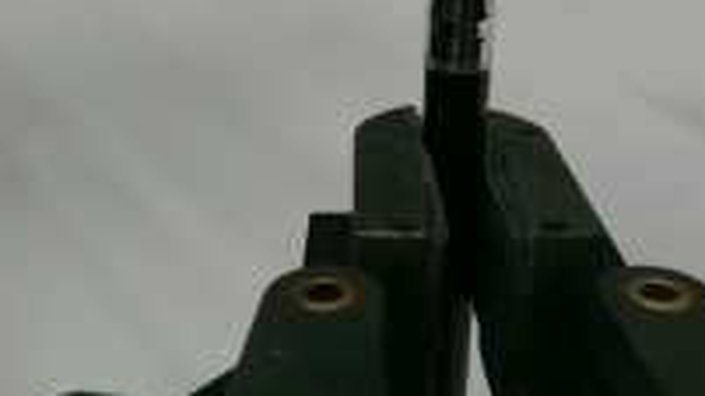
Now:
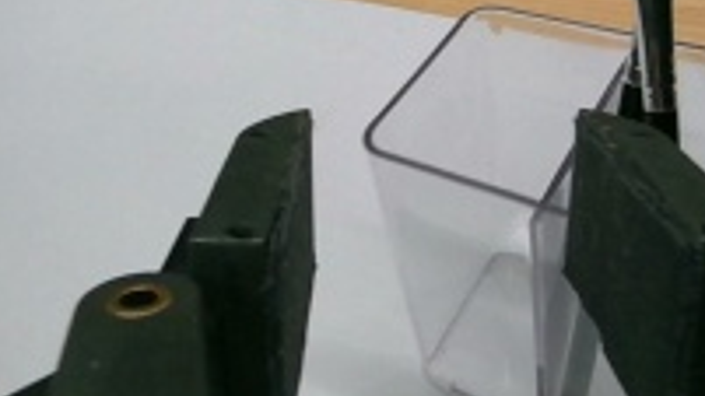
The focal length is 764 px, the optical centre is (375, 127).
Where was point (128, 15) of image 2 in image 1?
out of view
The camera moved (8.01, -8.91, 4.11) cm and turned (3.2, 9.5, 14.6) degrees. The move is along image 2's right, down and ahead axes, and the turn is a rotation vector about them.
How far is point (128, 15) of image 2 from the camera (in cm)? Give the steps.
In image 1: out of view, so can't triangulate
Depth ≈ 43.7 cm
